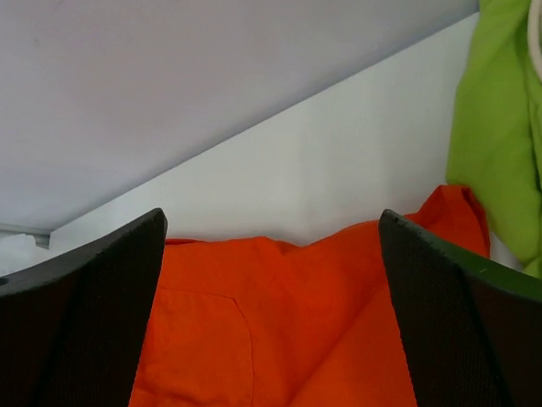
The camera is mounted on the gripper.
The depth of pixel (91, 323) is 9 centimeters.
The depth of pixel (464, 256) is 9 centimeters.
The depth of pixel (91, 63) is 29 centimeters.
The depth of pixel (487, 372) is 7 centimeters.
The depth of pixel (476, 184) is 25 centimeters.
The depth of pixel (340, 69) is 33 centimeters.
